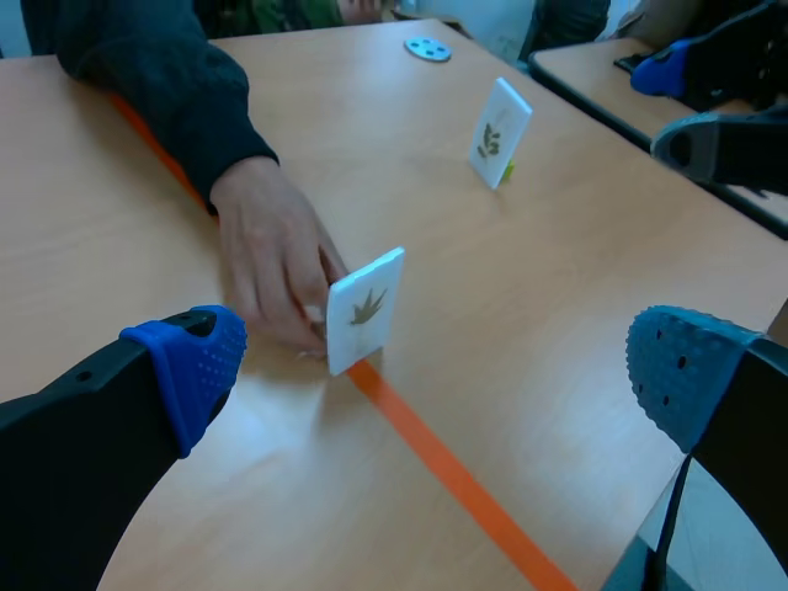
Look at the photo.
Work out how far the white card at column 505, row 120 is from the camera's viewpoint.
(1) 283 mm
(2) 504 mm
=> (2)
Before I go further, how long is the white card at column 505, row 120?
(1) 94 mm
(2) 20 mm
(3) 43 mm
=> (1)
